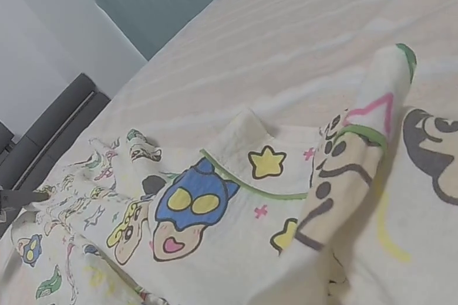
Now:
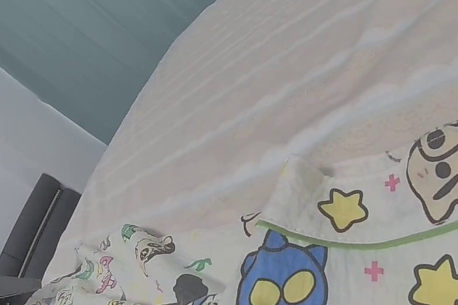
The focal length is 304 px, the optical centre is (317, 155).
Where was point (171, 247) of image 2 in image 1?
[158, 156]
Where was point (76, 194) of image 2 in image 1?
[106, 98]
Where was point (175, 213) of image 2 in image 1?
[177, 130]
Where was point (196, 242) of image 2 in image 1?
[177, 157]
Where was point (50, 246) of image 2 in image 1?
[71, 137]
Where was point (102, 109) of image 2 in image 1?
[152, 26]
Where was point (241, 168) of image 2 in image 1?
[236, 105]
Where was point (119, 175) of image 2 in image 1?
[147, 89]
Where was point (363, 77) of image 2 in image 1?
[352, 57]
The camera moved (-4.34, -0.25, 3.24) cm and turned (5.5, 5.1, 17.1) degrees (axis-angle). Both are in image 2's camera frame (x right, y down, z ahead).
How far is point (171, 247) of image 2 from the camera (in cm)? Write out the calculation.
In image 1: (158, 156)
Lens distortion: too large to triangulate
Depth ≈ 22.1 cm
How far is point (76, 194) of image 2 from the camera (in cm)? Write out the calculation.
In image 1: (106, 98)
Lens distortion: too large to triangulate
Depth ≈ 174.3 cm
